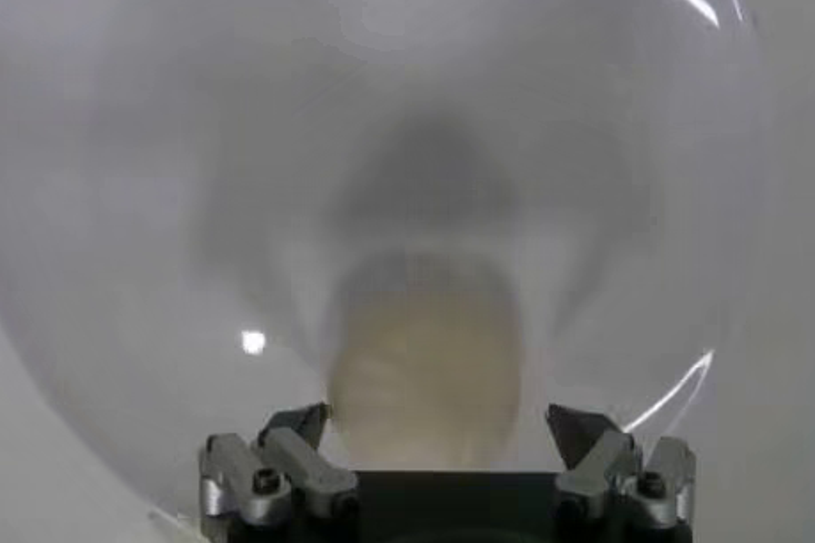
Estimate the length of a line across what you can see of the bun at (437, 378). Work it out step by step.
Actual size ≈ 8.5 cm
Edge pixels: (331, 378), (519, 378)
Apparent size = 519 - 331 = 188 px
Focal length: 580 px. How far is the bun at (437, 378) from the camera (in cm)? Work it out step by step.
Depth = focal length × actual size / apparent size = 580 × 8.5 / 188 = 26.2 cm
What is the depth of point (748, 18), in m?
0.260
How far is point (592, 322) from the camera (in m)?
0.269
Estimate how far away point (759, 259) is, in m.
0.275
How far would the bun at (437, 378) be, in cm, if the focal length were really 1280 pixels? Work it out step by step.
Depth = focal length × actual size / apparent size = 1280 × 8.5 / 188 = 57.9 cm
